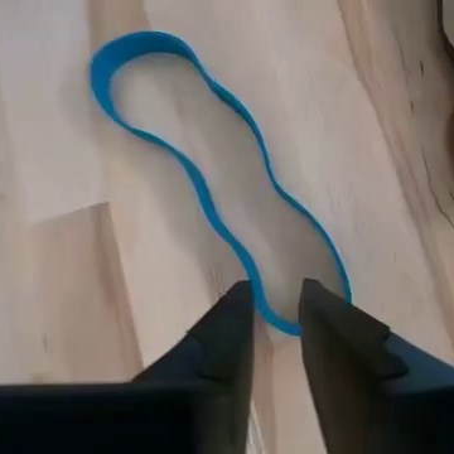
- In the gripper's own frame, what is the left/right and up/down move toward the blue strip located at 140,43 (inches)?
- Left: 2.2 in and up: 2.7 in.
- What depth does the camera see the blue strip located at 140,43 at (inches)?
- 7.2 in.
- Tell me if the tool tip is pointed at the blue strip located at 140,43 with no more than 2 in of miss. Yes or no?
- No.
